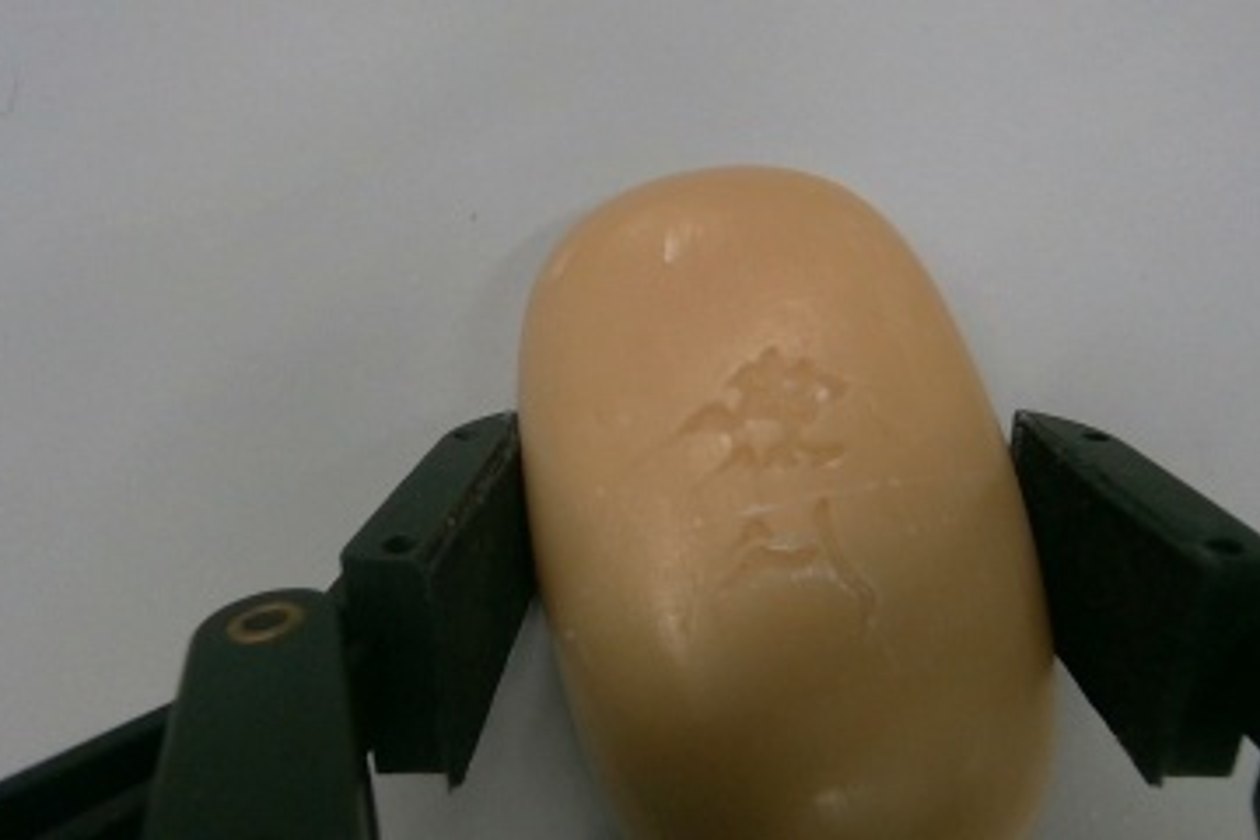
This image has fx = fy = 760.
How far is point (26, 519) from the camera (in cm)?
10.6
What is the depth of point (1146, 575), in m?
0.07
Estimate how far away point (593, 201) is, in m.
0.12
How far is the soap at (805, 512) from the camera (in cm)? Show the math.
Actual size ~ 5.3 cm
Edges: (538, 557), (1011, 478)
Size in the image = sqrt((1011 - 538)**2 + (557 - 478)**2) = 480 px
Distance = focal length * actual size / size in the image = 760 * 5.3 / 480 = 8.4 cm
